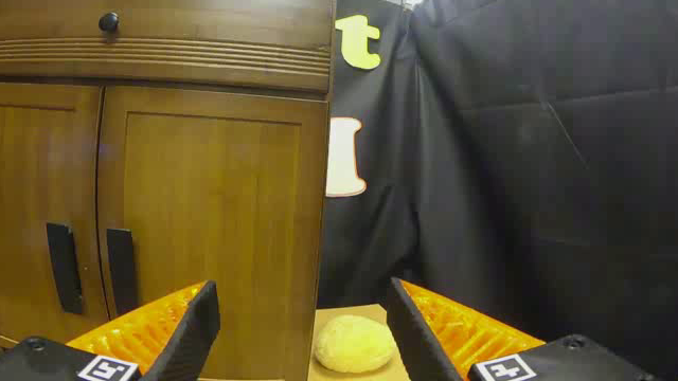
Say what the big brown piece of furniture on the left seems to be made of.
Wood
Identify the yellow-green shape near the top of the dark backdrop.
It is a lowercase letter t.
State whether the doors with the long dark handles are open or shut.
Shut
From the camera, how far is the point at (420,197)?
Somewhere near 111.8 centimetres.
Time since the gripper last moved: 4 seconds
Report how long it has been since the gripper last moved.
The gripper last moved 4 seconds ago.
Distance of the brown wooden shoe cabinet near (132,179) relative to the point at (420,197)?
Close to 93.1 centimetres.
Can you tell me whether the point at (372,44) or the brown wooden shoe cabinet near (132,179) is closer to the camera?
That's the brown wooden shoe cabinet near (132,179).
